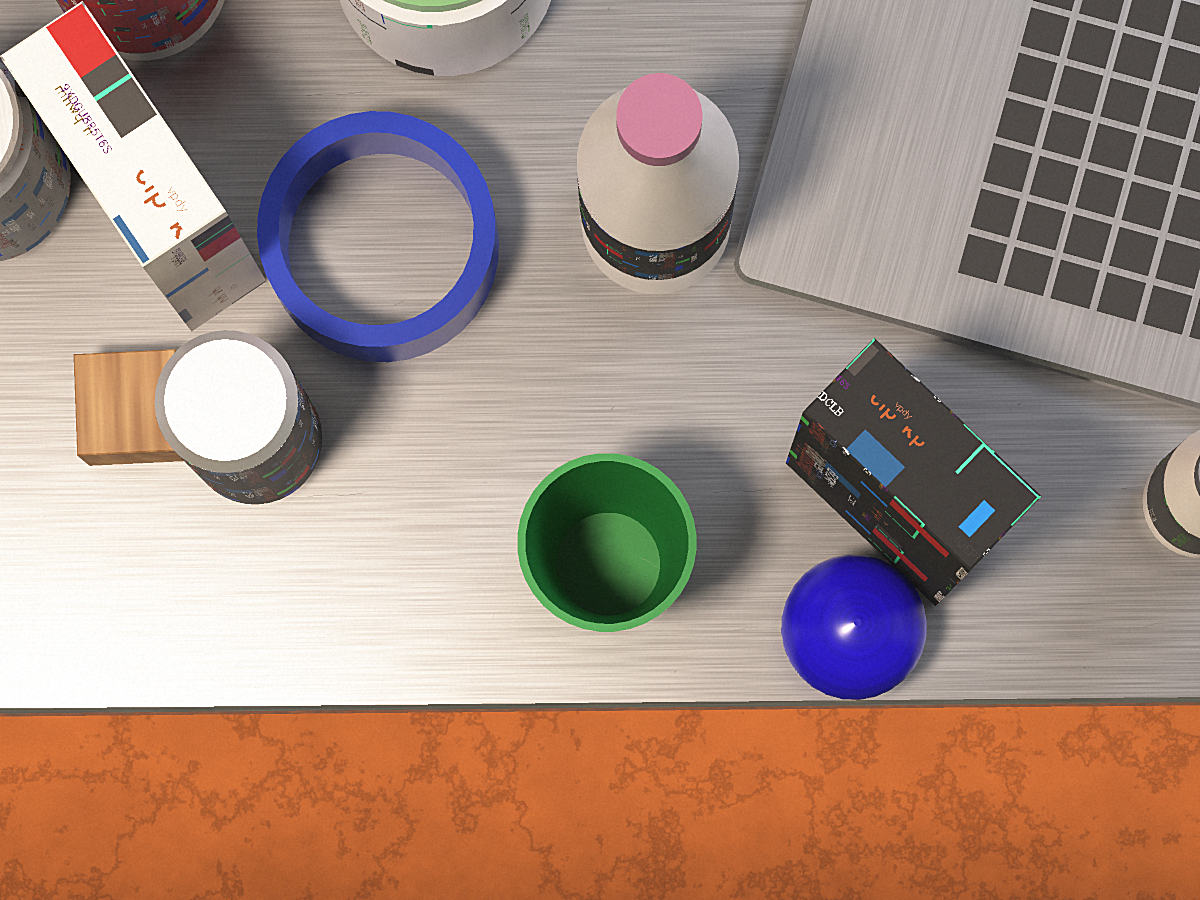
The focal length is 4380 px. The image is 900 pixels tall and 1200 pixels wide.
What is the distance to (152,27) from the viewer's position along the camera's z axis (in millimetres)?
1703

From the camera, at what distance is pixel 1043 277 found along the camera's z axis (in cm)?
173.6

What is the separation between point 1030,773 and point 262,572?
3.053 feet

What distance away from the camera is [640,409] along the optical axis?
5.724ft

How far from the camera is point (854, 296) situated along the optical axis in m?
1.737

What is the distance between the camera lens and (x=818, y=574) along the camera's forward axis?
1694 mm

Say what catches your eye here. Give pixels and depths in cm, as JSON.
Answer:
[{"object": "box", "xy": [907, 472], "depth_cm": 156.0}, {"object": "ball", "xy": [853, 627], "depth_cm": 167.8}]

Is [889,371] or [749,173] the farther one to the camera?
[749,173]

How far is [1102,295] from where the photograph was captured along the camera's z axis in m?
1.735

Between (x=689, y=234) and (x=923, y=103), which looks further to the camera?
(x=923, y=103)

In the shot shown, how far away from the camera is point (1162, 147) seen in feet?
5.712

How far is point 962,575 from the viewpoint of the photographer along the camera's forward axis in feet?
5.200

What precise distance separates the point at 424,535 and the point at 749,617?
0.133 meters

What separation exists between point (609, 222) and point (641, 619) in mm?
149

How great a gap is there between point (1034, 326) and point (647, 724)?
2.890 feet

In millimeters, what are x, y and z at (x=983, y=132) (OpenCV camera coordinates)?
(153, -126, 1743)

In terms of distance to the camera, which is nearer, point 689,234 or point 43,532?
point 689,234

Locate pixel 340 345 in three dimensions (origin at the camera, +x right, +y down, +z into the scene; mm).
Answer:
(-102, -41, 1714)
